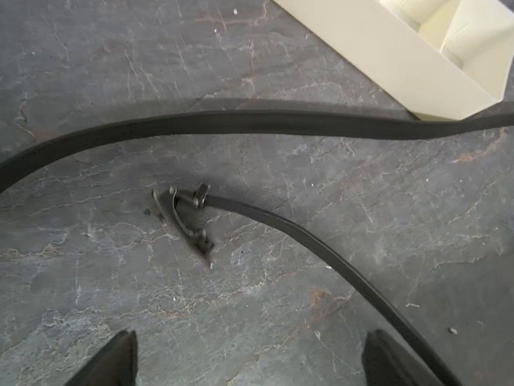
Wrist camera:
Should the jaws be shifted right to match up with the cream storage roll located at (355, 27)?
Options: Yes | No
Yes
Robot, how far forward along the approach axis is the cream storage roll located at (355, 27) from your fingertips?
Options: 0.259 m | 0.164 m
0.259 m
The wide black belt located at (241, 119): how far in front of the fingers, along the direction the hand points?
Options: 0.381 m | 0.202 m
0.202 m
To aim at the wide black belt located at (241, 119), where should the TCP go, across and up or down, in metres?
left 0.007 m, then up 0.007 m
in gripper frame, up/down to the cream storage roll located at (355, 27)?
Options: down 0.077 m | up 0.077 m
up 0.077 m
